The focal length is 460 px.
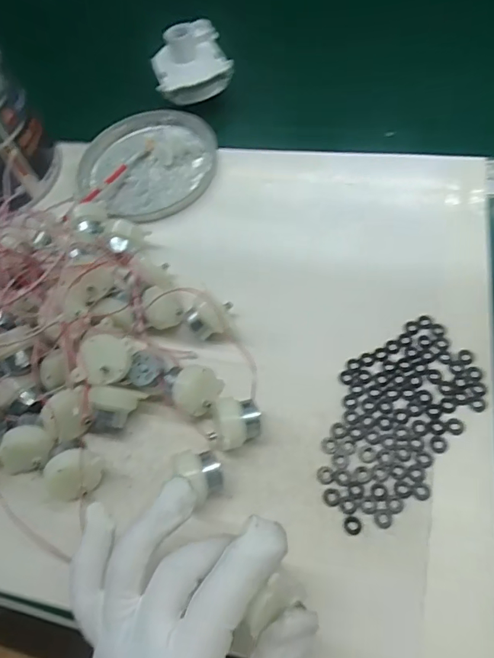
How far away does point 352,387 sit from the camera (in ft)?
1.012

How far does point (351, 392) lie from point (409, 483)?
0.065 m

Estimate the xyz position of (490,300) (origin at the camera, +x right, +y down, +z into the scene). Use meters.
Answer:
(0.171, -0.020, 0.326)

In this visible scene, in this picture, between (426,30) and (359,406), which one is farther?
(426,30)

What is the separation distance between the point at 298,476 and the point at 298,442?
21 millimetres

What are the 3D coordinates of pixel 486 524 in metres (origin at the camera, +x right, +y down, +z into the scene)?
(0.133, 0.109, 0.259)

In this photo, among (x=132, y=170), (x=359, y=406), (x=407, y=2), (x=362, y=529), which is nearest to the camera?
(x=362, y=529)

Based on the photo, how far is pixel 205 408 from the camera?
0.301 meters

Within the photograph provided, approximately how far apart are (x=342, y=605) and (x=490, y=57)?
0.991 m

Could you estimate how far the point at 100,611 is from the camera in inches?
8.79

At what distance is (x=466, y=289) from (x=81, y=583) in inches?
12.03

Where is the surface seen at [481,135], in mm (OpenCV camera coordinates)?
(465, -384, 920)

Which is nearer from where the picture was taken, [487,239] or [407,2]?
[487,239]

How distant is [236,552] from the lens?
0.690 feet

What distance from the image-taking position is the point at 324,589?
0.829ft

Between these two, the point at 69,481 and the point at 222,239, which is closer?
the point at 69,481

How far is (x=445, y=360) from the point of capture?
0.309m

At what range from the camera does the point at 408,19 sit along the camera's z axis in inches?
34.99

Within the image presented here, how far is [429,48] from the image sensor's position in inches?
35.54

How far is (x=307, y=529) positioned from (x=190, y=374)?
11.6cm

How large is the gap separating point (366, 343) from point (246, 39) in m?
0.798

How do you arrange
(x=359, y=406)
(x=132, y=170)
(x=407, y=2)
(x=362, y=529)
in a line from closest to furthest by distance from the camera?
(x=362, y=529) → (x=359, y=406) → (x=132, y=170) → (x=407, y=2)

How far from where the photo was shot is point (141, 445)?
1.019 ft
